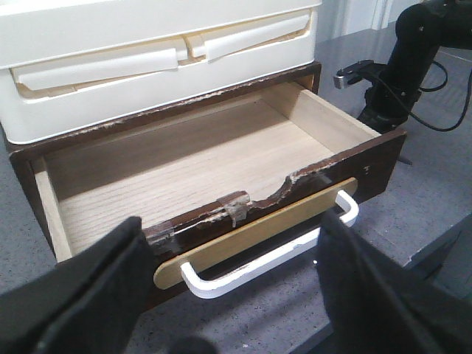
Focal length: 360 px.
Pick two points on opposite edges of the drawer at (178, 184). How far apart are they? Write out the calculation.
True span ≈ 31.7 cm
Edges: (47, 224), (369, 128)
Span in pixels = √((369 − 47)² + (224 − 128)²) = 336 px
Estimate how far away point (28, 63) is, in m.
0.27
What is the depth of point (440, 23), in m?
0.45
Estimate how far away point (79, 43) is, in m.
0.28
